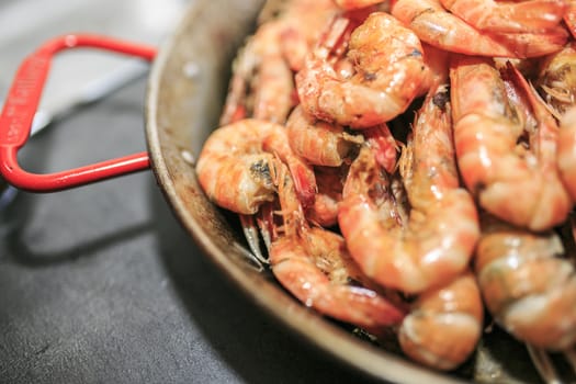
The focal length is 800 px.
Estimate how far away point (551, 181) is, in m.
0.278
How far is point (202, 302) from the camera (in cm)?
36.5
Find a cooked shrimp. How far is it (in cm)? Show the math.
Pixel: (428, 217)
Edge pixels: (399, 290), (432, 92)
Size in pixels = sqrt((432 - 399)**2 + (290 - 92)**2) = 201 px
Actual size ~ 7.3 cm
Depth = focal length * actual size / size in pixels = 800 * 7.3 / 201 = 29.1 cm
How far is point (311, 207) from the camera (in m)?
0.331
